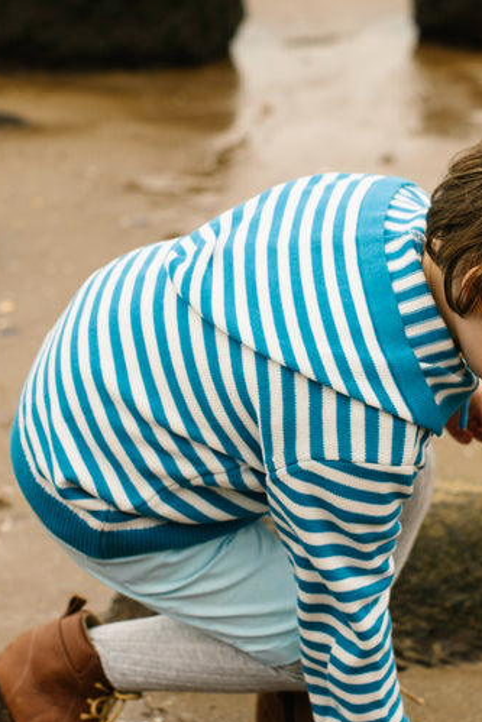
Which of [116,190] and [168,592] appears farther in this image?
[116,190]

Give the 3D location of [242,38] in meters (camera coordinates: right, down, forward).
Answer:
(0.01, -1.62, 6.83)

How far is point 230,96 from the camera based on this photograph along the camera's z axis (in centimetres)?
601

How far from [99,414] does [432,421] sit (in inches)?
20.7

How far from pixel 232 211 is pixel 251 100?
3976 mm

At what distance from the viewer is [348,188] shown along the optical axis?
6.40 ft

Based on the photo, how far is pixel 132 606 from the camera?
2.68 metres

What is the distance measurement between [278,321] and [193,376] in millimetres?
170

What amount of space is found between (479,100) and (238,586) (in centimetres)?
420

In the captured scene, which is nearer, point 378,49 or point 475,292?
point 475,292

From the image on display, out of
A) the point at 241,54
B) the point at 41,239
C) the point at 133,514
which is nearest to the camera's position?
the point at 133,514

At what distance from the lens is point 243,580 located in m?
2.13

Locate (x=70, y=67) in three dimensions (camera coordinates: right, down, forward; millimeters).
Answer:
(-786, -1353, 6290)

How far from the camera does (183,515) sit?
205 centimetres

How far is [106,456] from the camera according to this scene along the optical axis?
6.70ft

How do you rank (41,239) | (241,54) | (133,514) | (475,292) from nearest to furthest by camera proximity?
1. (475,292)
2. (133,514)
3. (41,239)
4. (241,54)

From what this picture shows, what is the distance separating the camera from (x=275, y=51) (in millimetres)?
6613

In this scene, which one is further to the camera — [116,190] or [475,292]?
[116,190]

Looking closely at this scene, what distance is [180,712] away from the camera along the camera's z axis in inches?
101

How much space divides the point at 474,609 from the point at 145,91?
3831mm

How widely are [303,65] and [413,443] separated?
4.83m

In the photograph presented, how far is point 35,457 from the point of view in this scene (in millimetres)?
2155

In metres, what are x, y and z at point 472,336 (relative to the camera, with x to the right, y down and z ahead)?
(0.30, -0.03, 1.75)
